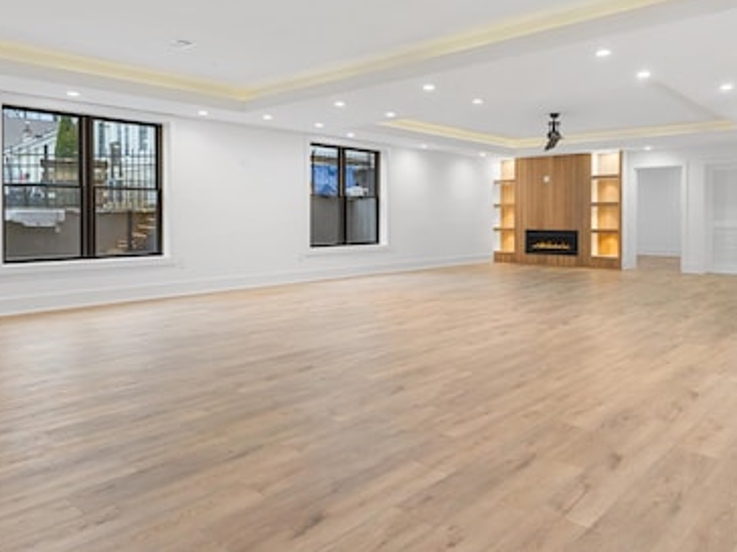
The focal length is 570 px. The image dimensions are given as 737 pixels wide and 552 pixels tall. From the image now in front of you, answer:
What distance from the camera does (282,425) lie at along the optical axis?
10.2 ft

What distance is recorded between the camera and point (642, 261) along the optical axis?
40.2ft

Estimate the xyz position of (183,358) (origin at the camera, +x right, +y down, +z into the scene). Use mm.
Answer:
(-1406, 620, 4630)

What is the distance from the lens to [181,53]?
19.0 feet

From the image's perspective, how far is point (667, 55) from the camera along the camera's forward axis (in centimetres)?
450

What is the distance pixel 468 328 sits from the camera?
18.1ft

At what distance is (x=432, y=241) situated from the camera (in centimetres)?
1193

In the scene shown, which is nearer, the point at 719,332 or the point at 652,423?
the point at 652,423

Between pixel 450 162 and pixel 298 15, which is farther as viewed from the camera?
pixel 450 162

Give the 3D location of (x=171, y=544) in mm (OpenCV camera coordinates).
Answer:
(-640, 882, 2042)

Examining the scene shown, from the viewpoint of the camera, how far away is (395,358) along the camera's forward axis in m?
4.44

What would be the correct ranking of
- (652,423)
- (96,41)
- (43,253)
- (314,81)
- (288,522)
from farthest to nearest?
(43,253), (314,81), (96,41), (652,423), (288,522)

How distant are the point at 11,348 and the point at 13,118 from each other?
3.34m

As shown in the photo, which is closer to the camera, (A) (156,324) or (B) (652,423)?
(B) (652,423)

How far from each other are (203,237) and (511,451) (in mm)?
6800

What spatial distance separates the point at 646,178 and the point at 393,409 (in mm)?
12417

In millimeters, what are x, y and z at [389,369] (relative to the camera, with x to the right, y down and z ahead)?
(172, 654, 4156)

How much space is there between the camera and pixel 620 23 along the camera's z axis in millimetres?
3925

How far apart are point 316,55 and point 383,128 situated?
364cm

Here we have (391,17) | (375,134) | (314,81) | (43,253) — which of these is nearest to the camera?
(391,17)

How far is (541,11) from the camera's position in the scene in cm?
424

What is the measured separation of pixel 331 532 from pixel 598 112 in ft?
24.5

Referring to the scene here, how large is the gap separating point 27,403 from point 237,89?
4.88 m
